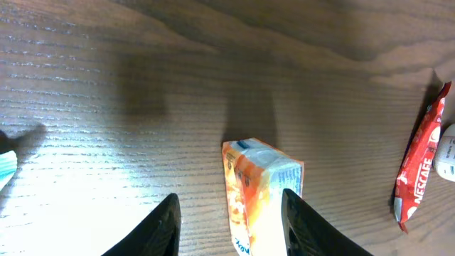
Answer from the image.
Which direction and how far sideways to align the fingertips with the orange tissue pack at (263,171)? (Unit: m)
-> 0.018 metres right
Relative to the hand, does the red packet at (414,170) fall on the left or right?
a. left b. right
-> b. right
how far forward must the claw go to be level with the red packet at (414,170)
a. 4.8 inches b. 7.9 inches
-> a. 4.8 inches
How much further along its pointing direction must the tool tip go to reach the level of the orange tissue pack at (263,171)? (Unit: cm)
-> 1.7 centimetres
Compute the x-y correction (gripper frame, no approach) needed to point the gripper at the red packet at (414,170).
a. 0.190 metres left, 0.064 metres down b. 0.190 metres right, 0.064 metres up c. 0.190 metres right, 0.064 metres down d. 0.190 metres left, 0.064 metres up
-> c. 0.190 metres right, 0.064 metres down
